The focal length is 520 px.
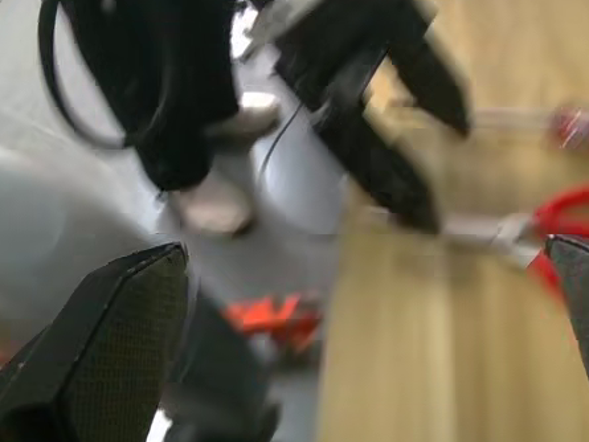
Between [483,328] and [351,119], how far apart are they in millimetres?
106

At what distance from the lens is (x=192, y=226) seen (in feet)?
3.59

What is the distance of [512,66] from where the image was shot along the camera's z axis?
32.7cm

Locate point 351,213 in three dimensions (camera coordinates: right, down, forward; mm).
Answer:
(29, -4, 261)

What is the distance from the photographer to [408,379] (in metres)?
0.21

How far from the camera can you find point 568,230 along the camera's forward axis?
0.799ft

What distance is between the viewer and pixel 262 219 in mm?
1114

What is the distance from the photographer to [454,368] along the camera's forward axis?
8.32 inches

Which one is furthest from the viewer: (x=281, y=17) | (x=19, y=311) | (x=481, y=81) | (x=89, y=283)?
(x=481, y=81)

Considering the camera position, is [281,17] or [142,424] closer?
[142,424]

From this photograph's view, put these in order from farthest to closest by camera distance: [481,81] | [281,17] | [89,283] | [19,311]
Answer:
[481,81], [19,311], [281,17], [89,283]

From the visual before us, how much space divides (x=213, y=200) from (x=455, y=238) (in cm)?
83.1

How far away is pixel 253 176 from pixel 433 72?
946 mm

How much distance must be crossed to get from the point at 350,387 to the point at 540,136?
0.18 meters

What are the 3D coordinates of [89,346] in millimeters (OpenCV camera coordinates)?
(-26, 16, 68)

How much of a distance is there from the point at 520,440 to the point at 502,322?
0.05m

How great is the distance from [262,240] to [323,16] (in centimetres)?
89.2

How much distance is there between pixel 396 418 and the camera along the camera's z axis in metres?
0.20

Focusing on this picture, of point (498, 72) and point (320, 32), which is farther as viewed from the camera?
point (498, 72)

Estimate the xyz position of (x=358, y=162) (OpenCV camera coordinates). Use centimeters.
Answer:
(2.8, -2.6, 23.0)

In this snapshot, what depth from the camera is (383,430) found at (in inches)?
7.81

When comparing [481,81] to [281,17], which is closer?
[281,17]

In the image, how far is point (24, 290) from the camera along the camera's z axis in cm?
24.4
